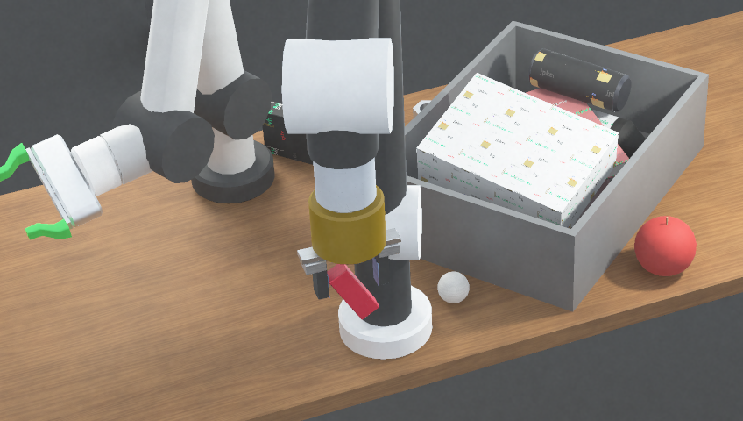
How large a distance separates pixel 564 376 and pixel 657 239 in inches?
44.47

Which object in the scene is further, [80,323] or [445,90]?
[445,90]

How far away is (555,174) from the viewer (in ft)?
7.459

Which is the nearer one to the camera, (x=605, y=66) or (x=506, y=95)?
(x=506, y=95)

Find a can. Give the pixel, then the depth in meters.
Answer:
(579, 80), 2.441 meters

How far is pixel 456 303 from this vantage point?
7.440 ft

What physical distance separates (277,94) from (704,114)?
1.803m

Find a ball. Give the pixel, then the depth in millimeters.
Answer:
[453, 287], 2251 millimeters

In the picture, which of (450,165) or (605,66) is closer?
(450,165)

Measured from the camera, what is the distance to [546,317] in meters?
2.248

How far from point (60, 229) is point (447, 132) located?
511 mm

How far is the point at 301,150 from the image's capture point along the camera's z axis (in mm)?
2520

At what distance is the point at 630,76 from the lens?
2.504m

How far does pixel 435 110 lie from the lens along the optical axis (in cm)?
242.1

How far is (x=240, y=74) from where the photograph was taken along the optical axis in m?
2.383

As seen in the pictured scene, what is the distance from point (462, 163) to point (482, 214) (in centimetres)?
8.3

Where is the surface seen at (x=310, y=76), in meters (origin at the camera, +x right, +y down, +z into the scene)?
(-0.055, -0.120, 1.626)

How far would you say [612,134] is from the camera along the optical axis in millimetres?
2310

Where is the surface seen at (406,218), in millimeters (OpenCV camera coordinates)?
(41, 10, 2095)
